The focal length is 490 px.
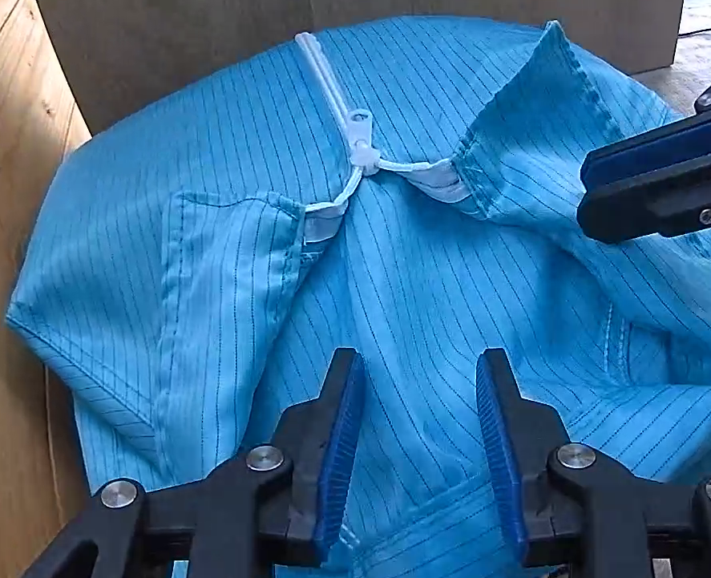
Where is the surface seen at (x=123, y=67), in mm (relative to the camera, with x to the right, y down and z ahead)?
(-199, -174, 348)

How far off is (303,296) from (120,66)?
30.6 cm

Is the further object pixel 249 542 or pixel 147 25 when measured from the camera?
pixel 147 25

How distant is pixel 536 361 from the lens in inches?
6.07

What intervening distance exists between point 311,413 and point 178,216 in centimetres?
12.0

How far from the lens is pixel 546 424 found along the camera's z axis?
0.09 metres

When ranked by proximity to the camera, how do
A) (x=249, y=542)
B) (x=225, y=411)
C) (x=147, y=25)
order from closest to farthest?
(x=249, y=542)
(x=225, y=411)
(x=147, y=25)

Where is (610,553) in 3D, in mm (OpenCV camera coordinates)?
(35, 40, 58)

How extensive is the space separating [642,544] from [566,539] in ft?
0.04

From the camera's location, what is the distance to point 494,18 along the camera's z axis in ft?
1.20

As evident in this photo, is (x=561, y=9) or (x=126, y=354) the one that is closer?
(x=126, y=354)

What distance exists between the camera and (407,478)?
140mm

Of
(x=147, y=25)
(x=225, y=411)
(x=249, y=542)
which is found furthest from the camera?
(x=147, y=25)

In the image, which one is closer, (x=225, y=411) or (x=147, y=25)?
(x=225, y=411)

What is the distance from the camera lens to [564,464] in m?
0.08

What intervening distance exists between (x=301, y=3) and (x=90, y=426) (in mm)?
323

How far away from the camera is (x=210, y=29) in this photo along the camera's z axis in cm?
33.9

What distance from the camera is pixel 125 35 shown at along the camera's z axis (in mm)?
327

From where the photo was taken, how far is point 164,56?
1.143 feet

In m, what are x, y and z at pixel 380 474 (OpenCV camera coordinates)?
(0.006, 0.057, 0.143)

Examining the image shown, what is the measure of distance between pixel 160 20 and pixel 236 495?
0.37m

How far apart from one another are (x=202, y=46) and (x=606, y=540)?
0.40m

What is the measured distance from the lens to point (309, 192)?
191 millimetres
